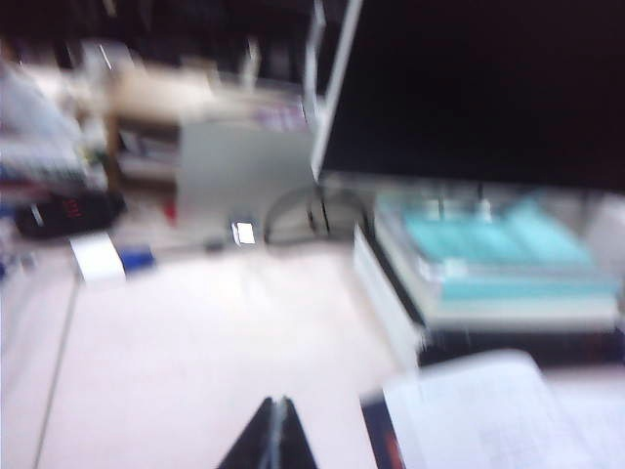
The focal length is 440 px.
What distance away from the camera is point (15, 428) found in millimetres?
325

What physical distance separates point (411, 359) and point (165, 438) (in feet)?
0.778

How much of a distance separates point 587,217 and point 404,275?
0.410 meters

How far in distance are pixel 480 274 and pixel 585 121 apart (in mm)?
176

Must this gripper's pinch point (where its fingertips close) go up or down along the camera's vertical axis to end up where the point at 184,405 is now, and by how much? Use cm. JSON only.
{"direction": "down", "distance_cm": 10.4}

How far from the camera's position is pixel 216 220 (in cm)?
58.8

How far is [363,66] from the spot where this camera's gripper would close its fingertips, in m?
0.298

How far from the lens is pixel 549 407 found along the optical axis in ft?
1.226

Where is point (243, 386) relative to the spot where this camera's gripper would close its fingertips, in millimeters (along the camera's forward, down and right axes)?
(305, 98, -60)

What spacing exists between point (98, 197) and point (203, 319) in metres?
0.208

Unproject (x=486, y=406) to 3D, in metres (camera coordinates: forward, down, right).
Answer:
(0.375, 0.144, 0.139)

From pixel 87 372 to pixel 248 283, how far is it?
0.190 m

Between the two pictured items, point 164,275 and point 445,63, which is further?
point 164,275

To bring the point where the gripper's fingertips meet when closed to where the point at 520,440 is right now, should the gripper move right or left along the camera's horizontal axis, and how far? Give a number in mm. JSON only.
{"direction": "right", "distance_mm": 164}

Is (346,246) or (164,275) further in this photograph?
(346,246)

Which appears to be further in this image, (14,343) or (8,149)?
(8,149)

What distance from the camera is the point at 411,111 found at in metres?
0.372

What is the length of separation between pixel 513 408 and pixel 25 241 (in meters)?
0.513

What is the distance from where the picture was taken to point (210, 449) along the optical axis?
1.131ft

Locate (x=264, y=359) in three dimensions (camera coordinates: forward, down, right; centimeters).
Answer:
(43.0, 12.0, -5.5)

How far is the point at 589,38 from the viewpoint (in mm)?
373

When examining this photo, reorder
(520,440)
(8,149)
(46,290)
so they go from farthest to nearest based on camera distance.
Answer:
(8,149), (46,290), (520,440)

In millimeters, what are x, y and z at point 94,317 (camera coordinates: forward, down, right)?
(428, 78, -217)

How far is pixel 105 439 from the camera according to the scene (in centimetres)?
33.4

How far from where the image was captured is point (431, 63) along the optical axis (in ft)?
1.146

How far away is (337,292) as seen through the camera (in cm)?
54.1

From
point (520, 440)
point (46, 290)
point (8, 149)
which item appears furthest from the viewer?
point (8, 149)
